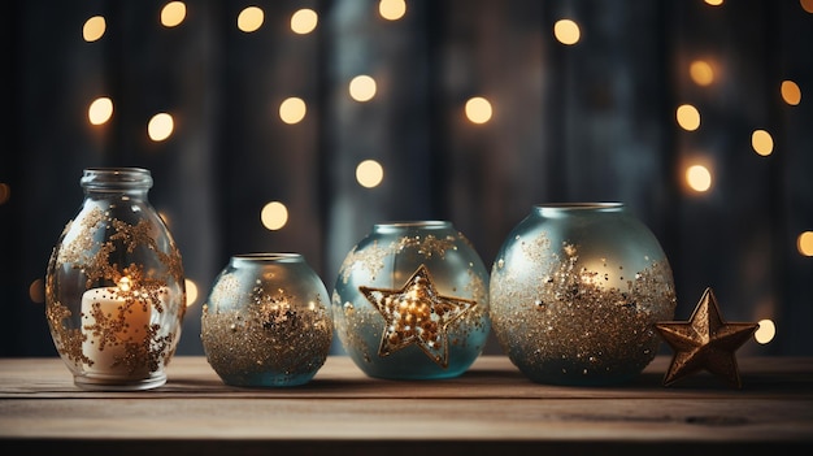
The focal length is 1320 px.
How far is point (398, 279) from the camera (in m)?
0.942
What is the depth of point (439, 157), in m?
1.125
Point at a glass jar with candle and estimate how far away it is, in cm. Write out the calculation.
Pixel: (116, 285)
Endpoints: (116, 168), (116, 389)
Span in the image = 389 - 168 = 221 px
True span: about 15.4 cm
Distance = focal length * true span / span in the image = 1320 * 15.4 / 221 = 92.0 cm
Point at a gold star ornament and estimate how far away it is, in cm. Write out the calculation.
Pixel: (417, 316)
Endpoints: (359, 289), (447, 329)
Span in the image = sqrt((447 - 359)^2 + (329 - 289)^2) = 97 px
True span: about 6.9 cm
Distance = focal length * true span / span in the image = 1320 * 6.9 / 97 = 93.9 cm
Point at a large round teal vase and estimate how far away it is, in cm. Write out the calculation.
Pixel: (581, 294)
Endpoints: (557, 383), (604, 203)
Span in the image = sqrt((604 - 557)^2 + (383 - 203)^2) = 186 px
True span: about 12.8 cm
Distance = focal length * true span / span in the image = 1320 * 12.8 / 186 = 90.8 cm
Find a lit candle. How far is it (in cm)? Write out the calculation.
Pixel: (114, 329)
Endpoints: (114, 374), (122, 279)
Span in the image = sqrt((122 - 114)^2 + (374 - 279)^2) = 95 px
True span: about 6.6 cm
Distance = focal length * true span / span in the image = 1320 * 6.6 / 95 = 91.7 cm
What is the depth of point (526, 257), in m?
0.919
